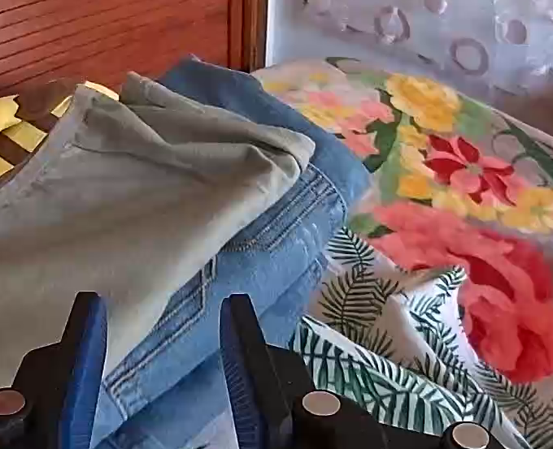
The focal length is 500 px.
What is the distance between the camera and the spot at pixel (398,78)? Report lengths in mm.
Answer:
Around 1240 mm.
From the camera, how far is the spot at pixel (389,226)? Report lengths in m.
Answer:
Maybe 0.828 m.
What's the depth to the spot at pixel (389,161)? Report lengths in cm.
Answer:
Somewhere near 96.8 cm.
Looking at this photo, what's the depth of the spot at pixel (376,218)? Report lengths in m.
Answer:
It's 0.834 m away.
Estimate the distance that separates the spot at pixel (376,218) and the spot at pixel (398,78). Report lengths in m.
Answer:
I get 0.554 m.
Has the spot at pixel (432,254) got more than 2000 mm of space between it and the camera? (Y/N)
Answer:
N
